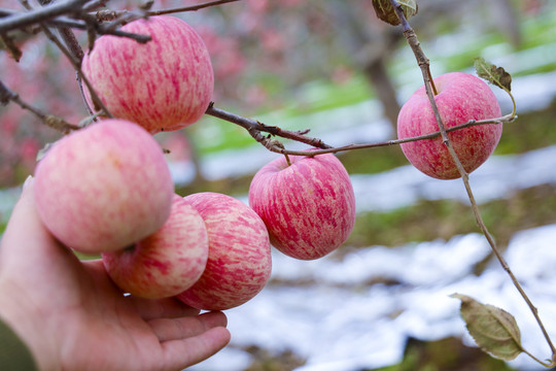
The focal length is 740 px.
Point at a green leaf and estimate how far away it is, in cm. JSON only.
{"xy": [491, 328], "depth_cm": 54.9}
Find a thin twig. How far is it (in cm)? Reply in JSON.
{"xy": [319, 143], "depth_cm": 60.7}
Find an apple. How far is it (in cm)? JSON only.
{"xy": [104, 187], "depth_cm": 44.6}
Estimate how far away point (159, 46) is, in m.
0.509
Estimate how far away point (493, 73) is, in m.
0.553
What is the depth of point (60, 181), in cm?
45.0
